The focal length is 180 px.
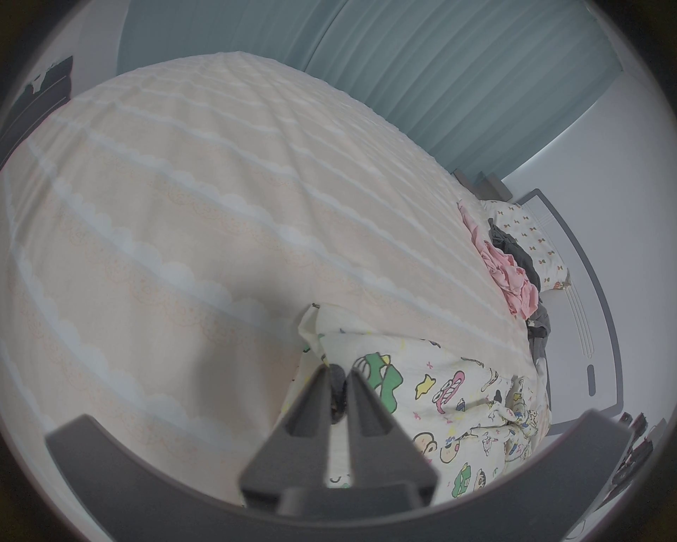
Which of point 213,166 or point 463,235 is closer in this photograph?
point 213,166

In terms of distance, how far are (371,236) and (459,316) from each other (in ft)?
0.605

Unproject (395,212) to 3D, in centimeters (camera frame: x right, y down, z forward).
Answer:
(9.2, -9.4, 27.9)

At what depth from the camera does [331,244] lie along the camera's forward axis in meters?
0.177

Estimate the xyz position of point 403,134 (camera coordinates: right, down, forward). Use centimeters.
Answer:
(33.8, -69.6, 77.1)

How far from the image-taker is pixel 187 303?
0.309ft

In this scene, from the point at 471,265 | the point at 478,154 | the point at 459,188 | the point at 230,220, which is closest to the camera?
the point at 230,220

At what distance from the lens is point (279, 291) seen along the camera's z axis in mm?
130

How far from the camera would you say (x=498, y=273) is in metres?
0.435

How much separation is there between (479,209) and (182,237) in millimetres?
1214

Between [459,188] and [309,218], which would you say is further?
[459,188]

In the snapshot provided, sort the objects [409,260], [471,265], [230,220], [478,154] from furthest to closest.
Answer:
[478,154]
[471,265]
[409,260]
[230,220]

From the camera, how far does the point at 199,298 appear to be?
3.93 inches

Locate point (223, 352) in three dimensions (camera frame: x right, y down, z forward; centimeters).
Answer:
(-6.9, 4.9, 9.4)

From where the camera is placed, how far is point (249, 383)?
0.307 feet

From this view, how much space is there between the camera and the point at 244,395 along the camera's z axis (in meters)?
0.089

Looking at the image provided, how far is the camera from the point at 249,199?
0.151 metres

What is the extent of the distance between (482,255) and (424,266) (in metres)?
0.390

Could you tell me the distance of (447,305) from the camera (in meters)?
0.239

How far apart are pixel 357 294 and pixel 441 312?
13.9 centimetres

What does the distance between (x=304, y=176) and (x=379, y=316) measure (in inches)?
7.09

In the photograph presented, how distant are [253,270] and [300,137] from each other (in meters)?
0.244

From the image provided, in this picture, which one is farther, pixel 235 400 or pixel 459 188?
pixel 459 188
